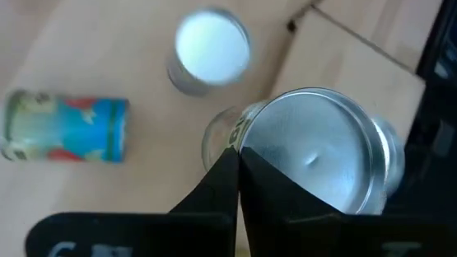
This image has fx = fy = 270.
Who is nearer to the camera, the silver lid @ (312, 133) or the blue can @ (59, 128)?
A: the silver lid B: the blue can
A
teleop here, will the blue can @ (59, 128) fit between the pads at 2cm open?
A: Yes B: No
B
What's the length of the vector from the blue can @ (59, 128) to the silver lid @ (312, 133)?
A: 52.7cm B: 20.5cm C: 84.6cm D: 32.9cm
B
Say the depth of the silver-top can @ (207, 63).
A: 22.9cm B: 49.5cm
A
